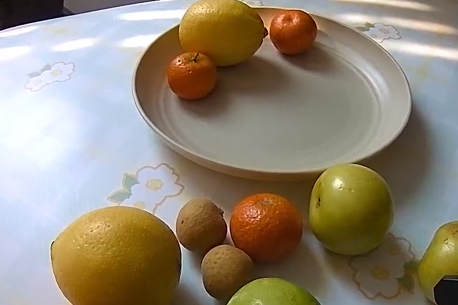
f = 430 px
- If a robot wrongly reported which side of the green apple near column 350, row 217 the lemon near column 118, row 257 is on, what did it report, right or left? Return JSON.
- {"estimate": "right"}
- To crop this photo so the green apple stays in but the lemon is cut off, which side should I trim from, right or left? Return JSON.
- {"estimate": "left"}
